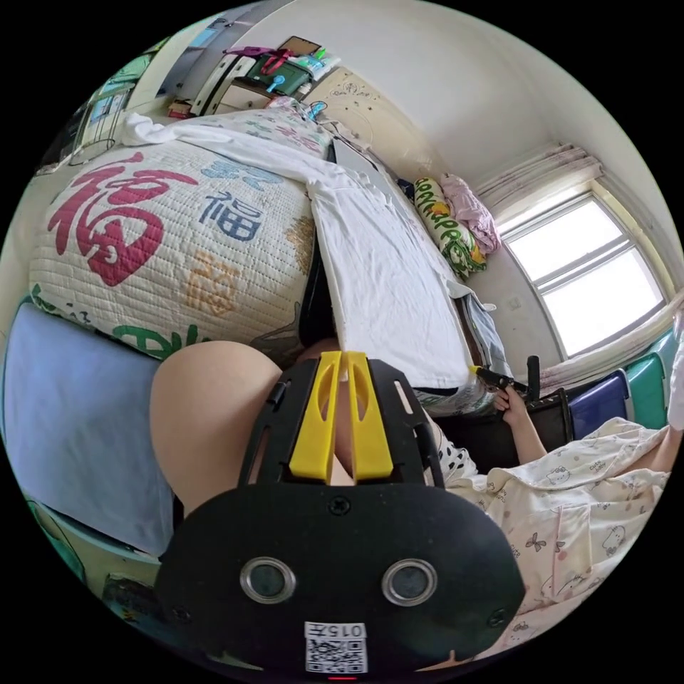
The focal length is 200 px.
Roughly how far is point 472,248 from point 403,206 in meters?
0.794

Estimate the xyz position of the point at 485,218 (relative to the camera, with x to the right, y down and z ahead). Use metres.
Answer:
(1.274, -1.176, 1.289)

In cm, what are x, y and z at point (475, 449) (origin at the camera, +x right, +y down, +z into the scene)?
(72.6, 54.2, 87.8)

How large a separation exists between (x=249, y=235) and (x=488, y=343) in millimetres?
982

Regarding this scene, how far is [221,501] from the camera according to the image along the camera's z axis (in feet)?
0.141

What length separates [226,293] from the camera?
221 millimetres

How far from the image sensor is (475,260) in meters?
1.576

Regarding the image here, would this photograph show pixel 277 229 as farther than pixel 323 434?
Yes

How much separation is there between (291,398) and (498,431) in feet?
3.892

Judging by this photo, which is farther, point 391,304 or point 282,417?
point 391,304

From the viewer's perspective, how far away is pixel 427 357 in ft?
1.365

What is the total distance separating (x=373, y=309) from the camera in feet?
1.089

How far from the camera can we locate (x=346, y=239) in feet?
1.184

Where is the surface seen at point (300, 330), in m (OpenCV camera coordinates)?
(-0.064, -0.029, 0.295)

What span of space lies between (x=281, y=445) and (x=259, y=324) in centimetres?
23.7

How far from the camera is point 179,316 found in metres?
0.208

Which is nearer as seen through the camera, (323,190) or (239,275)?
(239,275)

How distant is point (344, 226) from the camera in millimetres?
369

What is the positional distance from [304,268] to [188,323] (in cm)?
18.3

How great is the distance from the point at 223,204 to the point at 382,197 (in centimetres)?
68.3

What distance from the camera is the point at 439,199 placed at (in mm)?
1501

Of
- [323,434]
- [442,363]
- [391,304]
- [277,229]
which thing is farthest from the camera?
[442,363]

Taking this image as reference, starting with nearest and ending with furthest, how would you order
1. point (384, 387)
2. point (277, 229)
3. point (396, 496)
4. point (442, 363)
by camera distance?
point (396, 496), point (384, 387), point (277, 229), point (442, 363)
